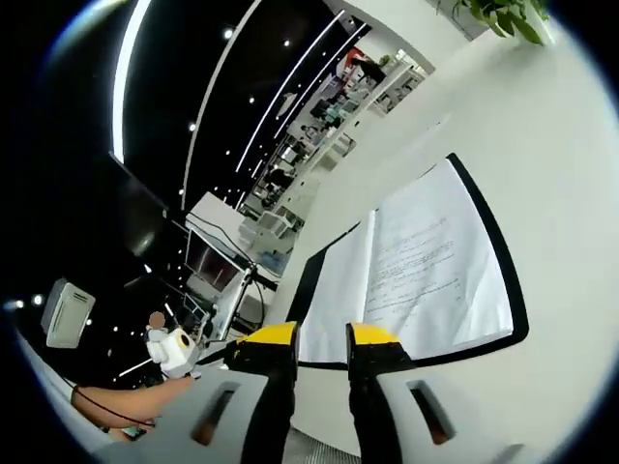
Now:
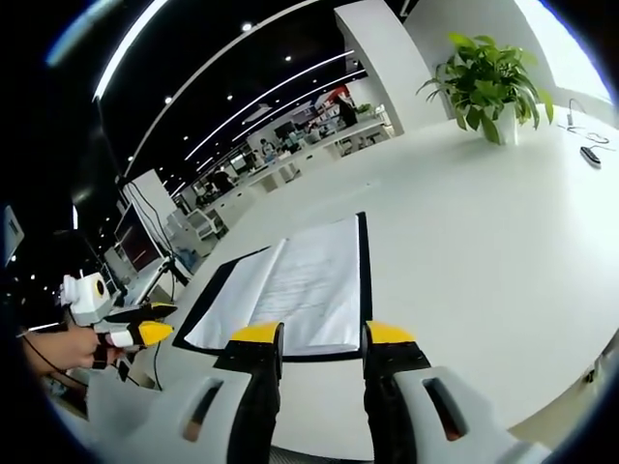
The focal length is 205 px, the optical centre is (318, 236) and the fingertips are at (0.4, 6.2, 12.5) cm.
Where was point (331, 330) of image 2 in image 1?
[479, 314]
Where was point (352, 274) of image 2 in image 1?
[478, 230]
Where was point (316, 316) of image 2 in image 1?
[452, 299]
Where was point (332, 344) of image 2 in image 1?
[485, 334]
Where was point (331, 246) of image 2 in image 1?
[436, 203]
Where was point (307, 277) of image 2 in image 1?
[421, 250]
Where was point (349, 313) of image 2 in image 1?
[494, 286]
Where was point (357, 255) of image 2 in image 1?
[473, 206]
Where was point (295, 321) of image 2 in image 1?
[425, 311]
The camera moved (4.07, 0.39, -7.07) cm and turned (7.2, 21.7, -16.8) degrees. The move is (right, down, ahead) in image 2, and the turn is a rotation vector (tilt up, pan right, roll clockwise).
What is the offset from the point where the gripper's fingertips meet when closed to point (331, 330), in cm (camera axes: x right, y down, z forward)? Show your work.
Same point in image 1: (479, 314)
Lens distortion: too large to triangulate
Estimated depth ~ 21.7 cm
Right of the camera ~ 1.6 cm
Down from the camera ~ 10.8 cm
From the fingertips = (right, down, depth) - fingertips = (1.6, 10.8, 21.7) - (0.4, 6.2, 12.5) = (1.2, 4.6, 9.2) cm
Between the fingers? no
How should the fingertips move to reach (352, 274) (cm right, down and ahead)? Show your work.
Same point in image 1: (478, 230)
Lens distortion: too large to triangulate
Estimated depth ~ 28.7 cm
Right of the camera ~ 4.9 cm
Down from the camera ~ 5.4 cm
From the fingertips = (right, down, depth) - fingertips = (4.9, 5.4, 28.7) - (0.4, 6.2, 12.5) = (4.5, -0.8, 16.2) cm
Between the fingers? no
